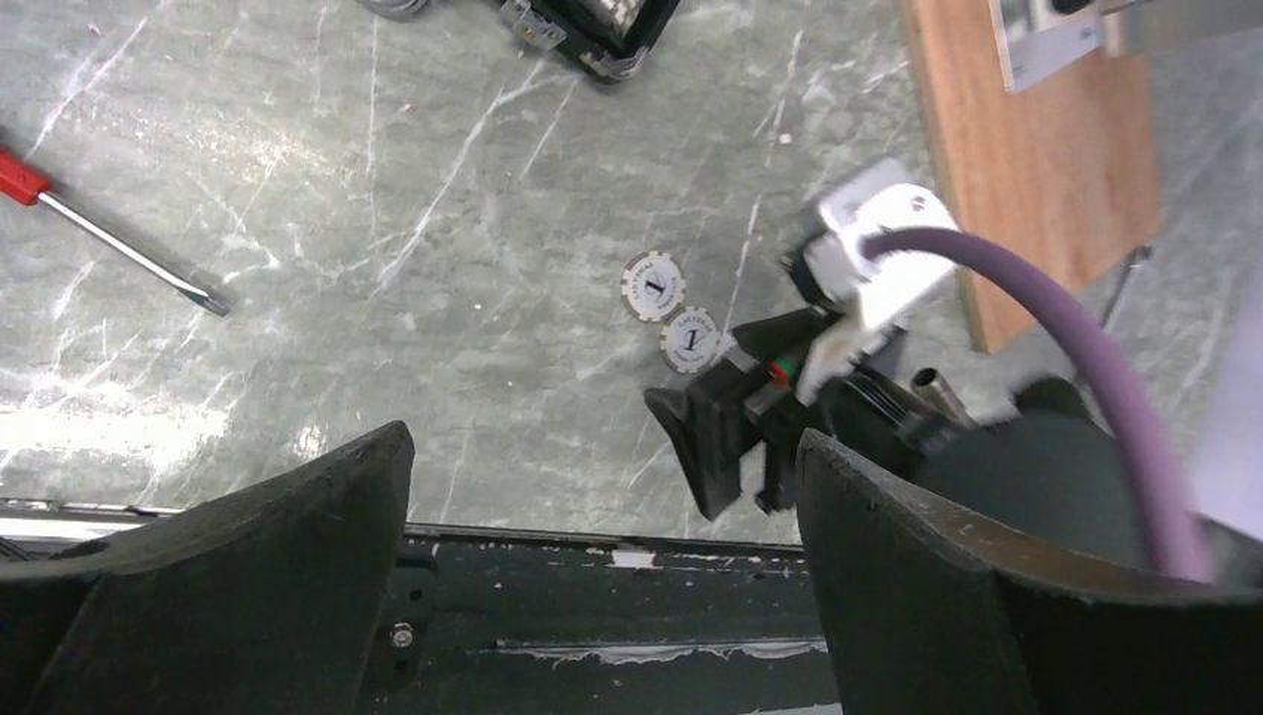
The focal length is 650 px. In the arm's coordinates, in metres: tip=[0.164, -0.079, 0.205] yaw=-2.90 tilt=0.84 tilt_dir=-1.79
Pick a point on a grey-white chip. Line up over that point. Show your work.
Grey-white chip: pixel (656, 283)
Going straight down, the gripper lands at: (444, 339)
Offset right in the image ≈ 0.117 m
Offset up in the image ≈ 0.028 m
Image right, in the arm's axes = (cos(yaw), sin(yaw)) = (cos(-2.90), sin(-2.90)) = (-0.971, -0.239)
Image up, in the arm's axes = (-sin(yaw), cos(yaw)) = (0.239, -0.971)
Move = offset right × image right + offset up × image up = 0.117 × (-0.971, -0.239) + 0.028 × (0.239, -0.971) = (-0.107, -0.055) m
Goal = tip + move = (0.164, -0.079) + (-0.107, -0.055) = (0.057, -0.134) m
Distance to move = √((-0.107)² + (-0.055)²) = 0.120 m
Lined up to begin with (within 0.02 m)? 0.120 ≥ 0.02, so no
